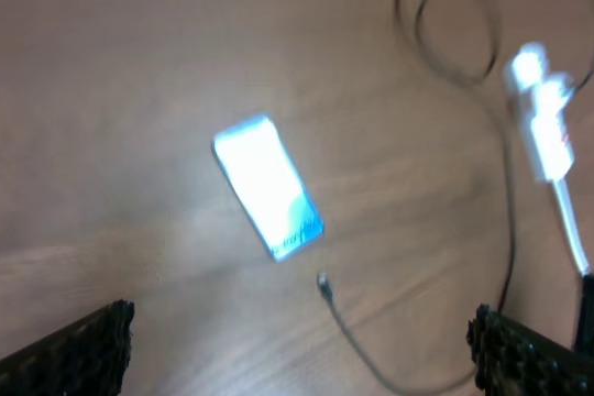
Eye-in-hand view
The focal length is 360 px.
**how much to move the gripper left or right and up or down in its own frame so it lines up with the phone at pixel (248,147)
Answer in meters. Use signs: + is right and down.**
[-0.067, 0.055]

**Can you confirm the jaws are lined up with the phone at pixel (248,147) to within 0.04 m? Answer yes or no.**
No

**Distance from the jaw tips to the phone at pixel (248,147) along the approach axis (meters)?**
0.321

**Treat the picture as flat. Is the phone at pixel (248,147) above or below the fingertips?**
Above

